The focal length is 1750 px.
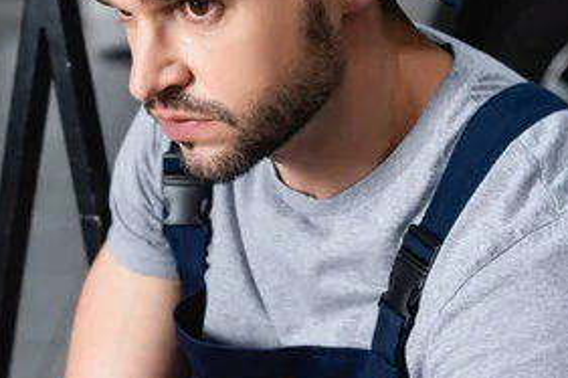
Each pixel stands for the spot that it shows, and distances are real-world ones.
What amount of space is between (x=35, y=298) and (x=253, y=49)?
2937 millimetres

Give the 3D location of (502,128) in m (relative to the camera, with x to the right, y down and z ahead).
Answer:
(0.19, -0.05, 1.55)

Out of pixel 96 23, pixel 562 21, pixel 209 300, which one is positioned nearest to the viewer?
pixel 209 300

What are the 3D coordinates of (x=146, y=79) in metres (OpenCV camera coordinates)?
(-0.12, -0.10, 1.55)

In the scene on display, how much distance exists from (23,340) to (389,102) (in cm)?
263

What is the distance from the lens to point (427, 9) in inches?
149

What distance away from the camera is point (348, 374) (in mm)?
1656

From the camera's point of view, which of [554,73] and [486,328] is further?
[554,73]

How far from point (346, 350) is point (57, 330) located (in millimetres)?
2597

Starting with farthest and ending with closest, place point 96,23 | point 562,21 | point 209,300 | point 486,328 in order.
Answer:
point 96,23 → point 562,21 → point 209,300 → point 486,328

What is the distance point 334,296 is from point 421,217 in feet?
0.43

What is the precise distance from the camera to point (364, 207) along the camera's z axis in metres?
1.64

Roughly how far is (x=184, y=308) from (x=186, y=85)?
311mm

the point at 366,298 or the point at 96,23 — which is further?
the point at 96,23

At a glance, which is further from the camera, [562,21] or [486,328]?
[562,21]

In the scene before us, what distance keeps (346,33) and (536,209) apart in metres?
0.25

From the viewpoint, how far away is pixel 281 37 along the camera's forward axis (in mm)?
1525

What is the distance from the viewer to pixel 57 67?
1941 mm

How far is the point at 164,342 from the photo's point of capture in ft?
6.13

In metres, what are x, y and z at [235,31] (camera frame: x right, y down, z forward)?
(-0.04, -0.14, 1.52)

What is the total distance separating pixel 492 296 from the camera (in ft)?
4.85

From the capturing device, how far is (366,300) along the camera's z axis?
5.42ft

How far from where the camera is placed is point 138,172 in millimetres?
1853
